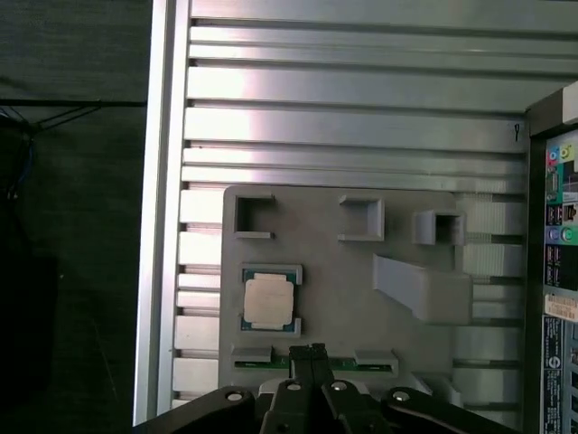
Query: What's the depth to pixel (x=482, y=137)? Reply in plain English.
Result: I'd estimate 34.4 centimetres.
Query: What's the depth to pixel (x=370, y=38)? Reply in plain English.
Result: I'd estimate 34.7 centimetres.
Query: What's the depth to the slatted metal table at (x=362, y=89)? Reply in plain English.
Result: I'd estimate 34.5 centimetres.
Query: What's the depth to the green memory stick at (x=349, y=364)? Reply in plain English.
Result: I'd estimate 31.7 centimetres.
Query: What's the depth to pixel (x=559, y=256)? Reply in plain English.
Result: I'd estimate 30.4 centimetres.
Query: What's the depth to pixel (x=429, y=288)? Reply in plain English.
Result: I'd estimate 19.5 centimetres.
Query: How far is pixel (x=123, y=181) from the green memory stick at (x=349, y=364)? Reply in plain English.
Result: ~110.4 centimetres
